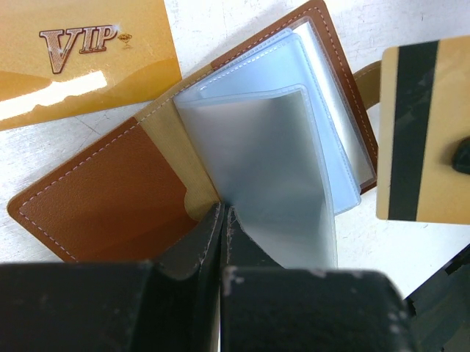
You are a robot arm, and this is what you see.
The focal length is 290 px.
Where would you grab the brown card holder at pixel [131, 193], its left or right side, to pull it in toward the middle of the image?
1. right
2. left
1
Would the gold credit card at pixel [424, 91] be on the right or left hand side of a person facing the camera head-on?
1. left
2. right
1
